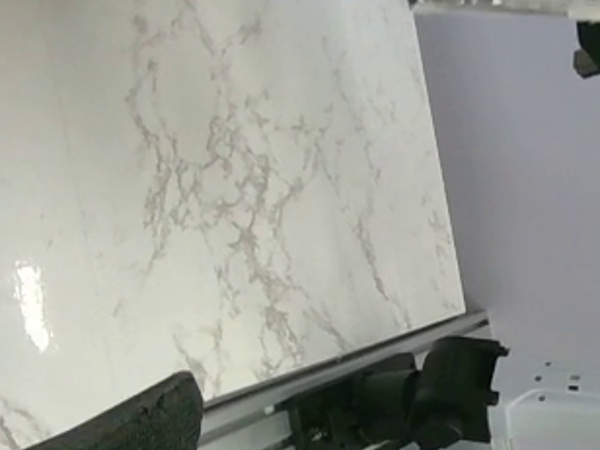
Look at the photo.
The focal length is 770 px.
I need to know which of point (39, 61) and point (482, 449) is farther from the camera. Point (482, 449)
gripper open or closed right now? Looks open
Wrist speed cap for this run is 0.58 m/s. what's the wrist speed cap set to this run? The wrist speed cap is 0.58 m/s.
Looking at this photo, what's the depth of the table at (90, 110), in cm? 54.9 cm
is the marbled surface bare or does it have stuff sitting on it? Bare, nothing on it
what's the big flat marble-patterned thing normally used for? It looks like a tabletop, normally used for putting things on.
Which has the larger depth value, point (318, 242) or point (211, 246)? Point (318, 242)
